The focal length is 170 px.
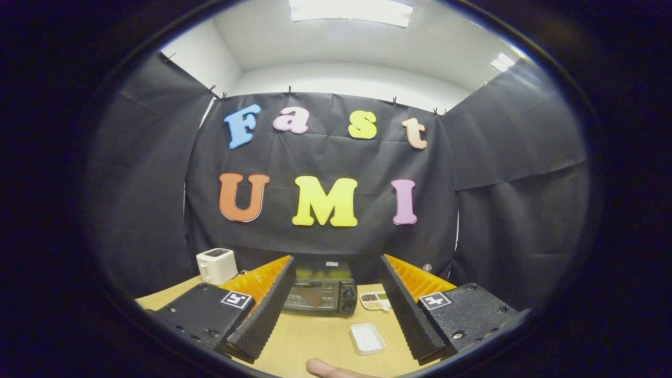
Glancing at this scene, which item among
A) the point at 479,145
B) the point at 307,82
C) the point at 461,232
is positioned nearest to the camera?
the point at 479,145

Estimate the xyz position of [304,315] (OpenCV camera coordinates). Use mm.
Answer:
(-125, 494, 418)

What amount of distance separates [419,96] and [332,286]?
1.656 meters

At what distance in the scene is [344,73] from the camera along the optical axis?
1148mm

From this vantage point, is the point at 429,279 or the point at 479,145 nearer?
the point at 429,279

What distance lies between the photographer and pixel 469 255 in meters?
0.720

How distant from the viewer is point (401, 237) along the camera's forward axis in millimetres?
895

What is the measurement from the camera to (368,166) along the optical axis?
0.987 meters

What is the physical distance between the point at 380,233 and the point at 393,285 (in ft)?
2.714

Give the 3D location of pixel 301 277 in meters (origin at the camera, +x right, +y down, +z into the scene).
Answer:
(-0.127, 0.315, 0.463)

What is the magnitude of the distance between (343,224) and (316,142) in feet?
1.863

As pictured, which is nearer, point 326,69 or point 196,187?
point 196,187

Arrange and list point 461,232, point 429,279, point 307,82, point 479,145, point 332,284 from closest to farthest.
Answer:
1. point 429,279
2. point 332,284
3. point 479,145
4. point 461,232
5. point 307,82

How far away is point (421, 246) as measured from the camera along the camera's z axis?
2.925ft

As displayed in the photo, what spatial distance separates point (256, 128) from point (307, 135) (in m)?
0.360

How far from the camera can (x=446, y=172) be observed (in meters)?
0.981

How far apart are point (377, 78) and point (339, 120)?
74.1 cm

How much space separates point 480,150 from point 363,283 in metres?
1.143

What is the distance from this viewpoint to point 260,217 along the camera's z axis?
0.829 m

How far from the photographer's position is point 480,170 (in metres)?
0.737

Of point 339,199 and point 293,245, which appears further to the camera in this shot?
point 339,199

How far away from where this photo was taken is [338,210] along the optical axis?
90.1 centimetres

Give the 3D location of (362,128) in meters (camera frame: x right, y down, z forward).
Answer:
(0.141, -0.476, 1.029)
